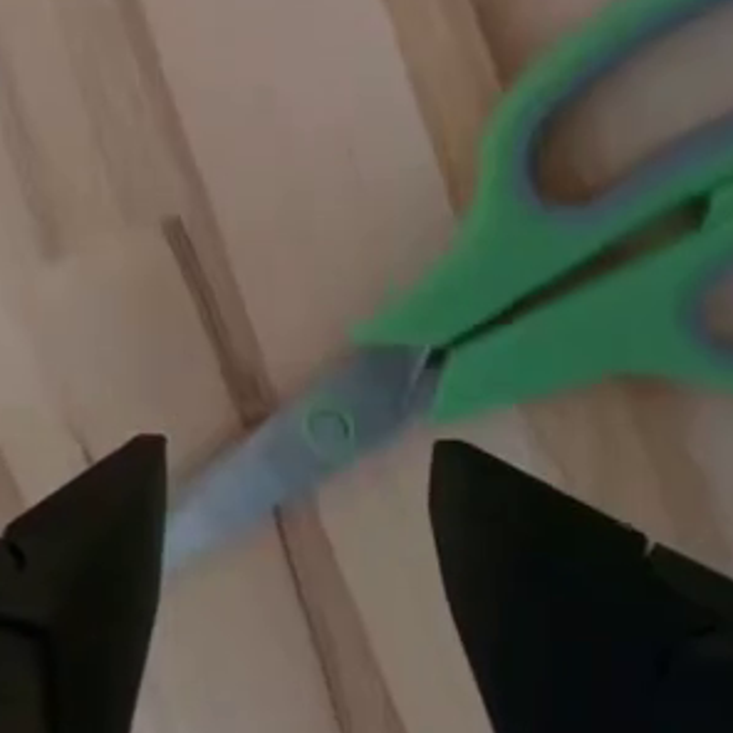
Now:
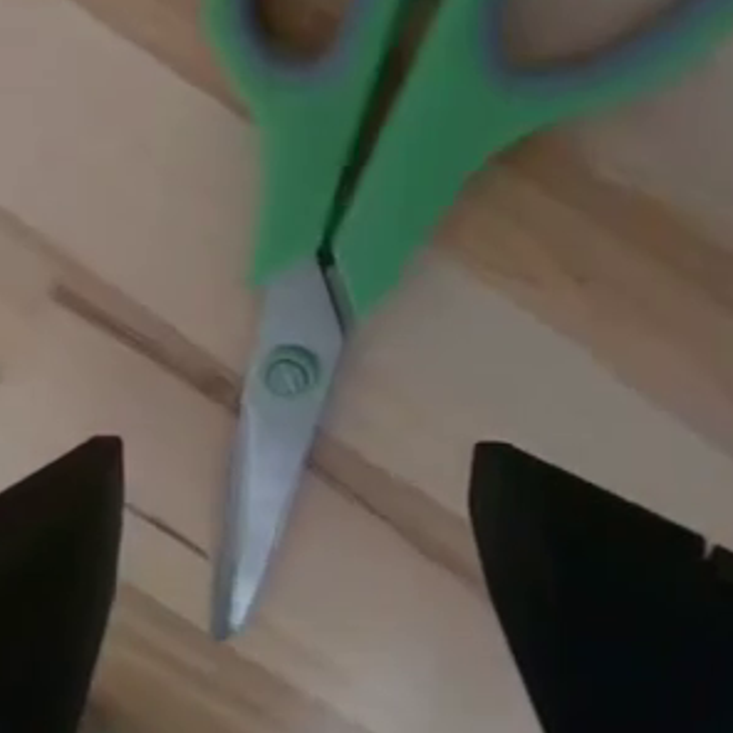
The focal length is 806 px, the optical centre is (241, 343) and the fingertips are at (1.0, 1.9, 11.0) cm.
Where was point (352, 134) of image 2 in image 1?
[540, 282]
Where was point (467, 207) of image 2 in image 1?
[569, 398]
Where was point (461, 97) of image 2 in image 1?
[645, 316]
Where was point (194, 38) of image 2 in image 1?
[471, 125]
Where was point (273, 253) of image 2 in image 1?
[393, 327]
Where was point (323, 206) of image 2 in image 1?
[469, 320]
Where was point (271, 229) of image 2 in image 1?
[408, 307]
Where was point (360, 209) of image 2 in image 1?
[496, 340]
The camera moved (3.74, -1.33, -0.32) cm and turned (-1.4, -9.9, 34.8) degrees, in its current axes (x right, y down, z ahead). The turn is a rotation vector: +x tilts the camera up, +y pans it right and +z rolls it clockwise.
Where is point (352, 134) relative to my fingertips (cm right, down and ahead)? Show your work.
Match in image 1: (540, 282)
Lens distortion: small
Without the rotation = (540, 282) rotated by (1.4, 9.9, -34.8) degrees = (599, 42)
Shift in x = 599 - 352 = 247 px
Pixels from centre = 599 - 241 = 358 px
Depth = (focal length * move right - pixels from centre * move ahead) / shift = (806 * 3.74 - 358 * (-0.32)) / 247 = (3014.44 - (-114.56)) / 247 = 3129 / 247 = 12.7 cm
Right of the camera = (x - centre x) * depth / focal length = (352 - 241) * 12.7 / 806 = 1.7 cm
Down from the camera = (y - centre y) * depth / focal length = (134 - 343) * 12.7 / 806 = -3.3 cm
Offset = (right, down, depth) - fingertips = (1.7, -3.3, 12.7) - (1.0, 1.9, 11.0) = (0.7, -5.2, 1.7) cm
Between the fingers? no
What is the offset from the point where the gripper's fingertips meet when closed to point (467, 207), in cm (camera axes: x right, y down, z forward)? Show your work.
Match in image 1: (569, 398)
Lens distortion: small
Without the rotation = (569, 398) rotated by (1.4, 9.9, -34.8) degrees = (701, 125)
Shift in x = 701 - 467 = 234 px
Pixels from centre = 701 - 241 = 460 px
Depth = (focal length * move right - pixels from centre * move ahead) / shift = (806 * 3.74 - 460 * (-0.32)) / 234 = (3014.44 - (-147.2)) / 234 = 3161.64 / 234 = 13.5 cm
Right of the camera = (x - centre x) * depth / focal length = (467 - 241) * 13.5 / 806 = 3.8 cm
Down from the camera = (y - centre y) * depth / focal length = (207 - 343) * 13.5 / 806 = -2.3 cm
Offset = (right, down, depth) - fingertips = (3.8, -2.3, 13.5) - (1.0, 1.9, 11.0) = (2.8, -4.2, 2.5) cm
Between the fingers? no
